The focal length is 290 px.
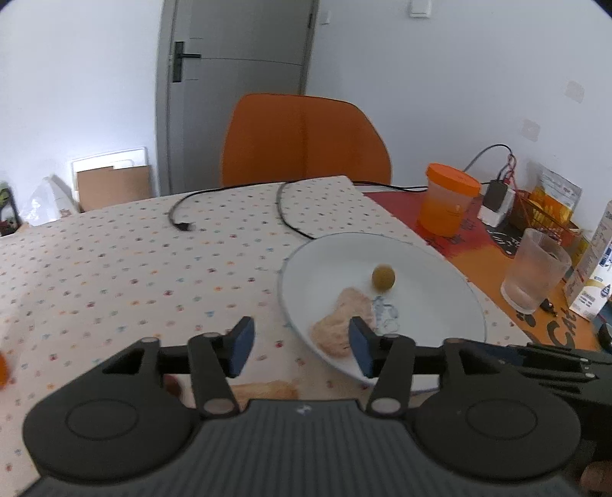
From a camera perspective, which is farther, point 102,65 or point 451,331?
point 102,65

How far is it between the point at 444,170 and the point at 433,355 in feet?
1.413

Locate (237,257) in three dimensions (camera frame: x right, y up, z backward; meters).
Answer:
(-0.078, -0.002, -0.327)

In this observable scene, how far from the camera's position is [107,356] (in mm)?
192

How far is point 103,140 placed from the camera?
116.2cm

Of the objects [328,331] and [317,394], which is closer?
[317,394]

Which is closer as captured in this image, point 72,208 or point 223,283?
point 223,283

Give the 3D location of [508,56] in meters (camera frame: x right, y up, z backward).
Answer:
(0.614, 0.599, -0.524)

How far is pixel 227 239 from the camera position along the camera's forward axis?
35.3 centimetres

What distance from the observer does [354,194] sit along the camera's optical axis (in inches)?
20.72

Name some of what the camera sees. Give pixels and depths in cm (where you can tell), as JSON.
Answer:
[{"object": "dotted tablecloth", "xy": [134, 268], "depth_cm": 28.5}, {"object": "orange-lidded jar", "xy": [446, 201], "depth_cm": 42.1}, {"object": "peeled pinkish citrus segment", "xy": [344, 317]}, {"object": "ribbed glass", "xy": [536, 272]}, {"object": "small yellow-green round fruit", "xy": [383, 278], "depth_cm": 28.8}, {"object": "milk carton", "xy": [593, 275]}]

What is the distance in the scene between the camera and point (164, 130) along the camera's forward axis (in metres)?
1.307

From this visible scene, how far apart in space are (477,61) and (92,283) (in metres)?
1.095

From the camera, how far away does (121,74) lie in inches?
39.95

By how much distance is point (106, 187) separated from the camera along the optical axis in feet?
4.052

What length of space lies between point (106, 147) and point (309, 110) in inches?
47.87

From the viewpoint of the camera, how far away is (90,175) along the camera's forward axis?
1173 mm

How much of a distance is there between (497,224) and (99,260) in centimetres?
74.8
